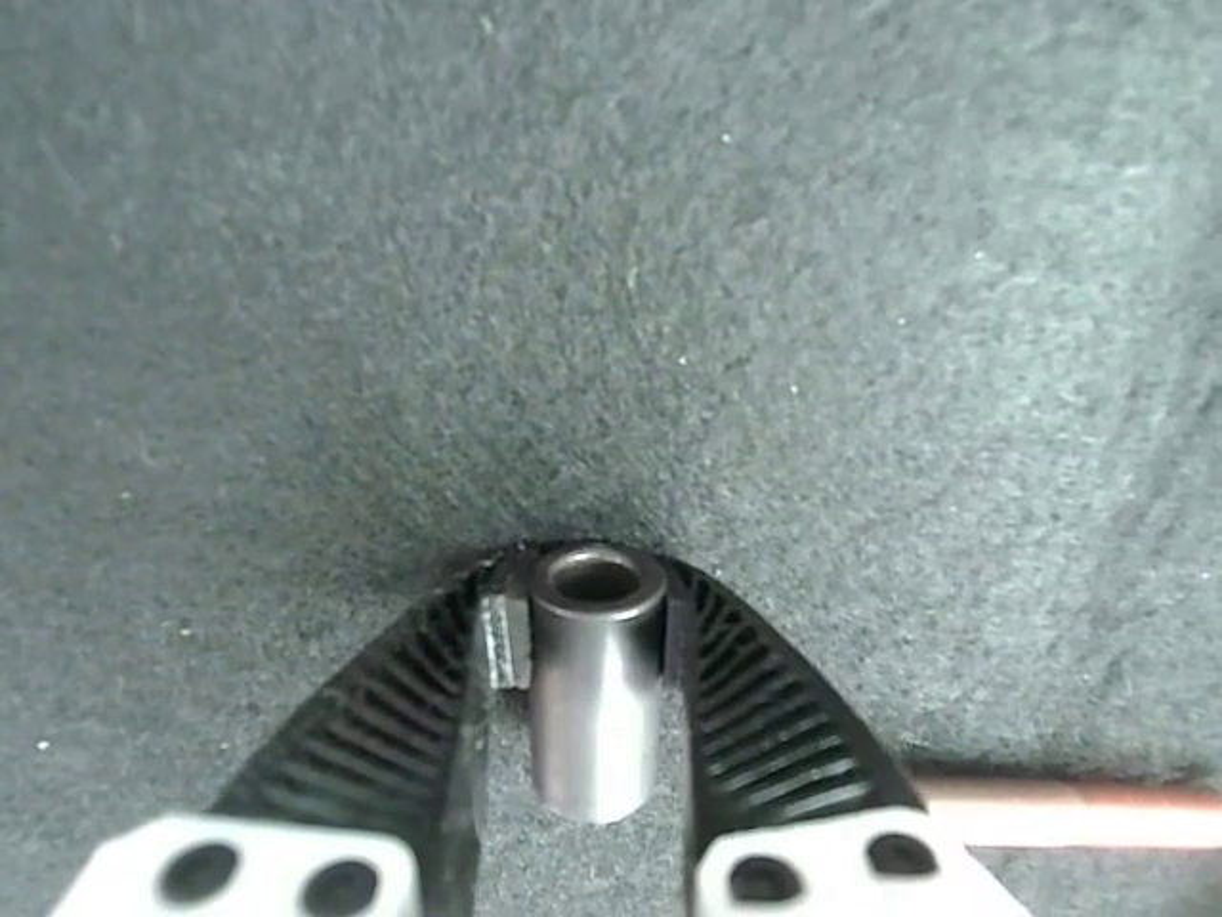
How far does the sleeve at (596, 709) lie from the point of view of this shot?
approximately 0.118 m
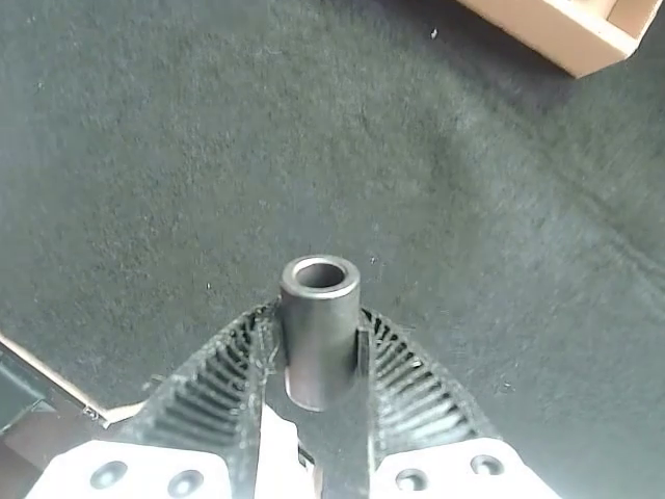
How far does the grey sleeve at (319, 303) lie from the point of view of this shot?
approximately 0.107 m
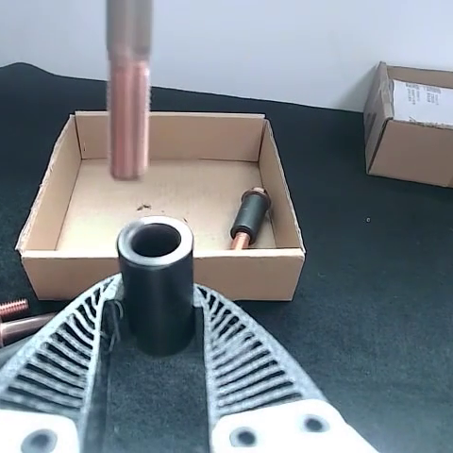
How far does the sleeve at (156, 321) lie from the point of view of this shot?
approximately 0.115 m
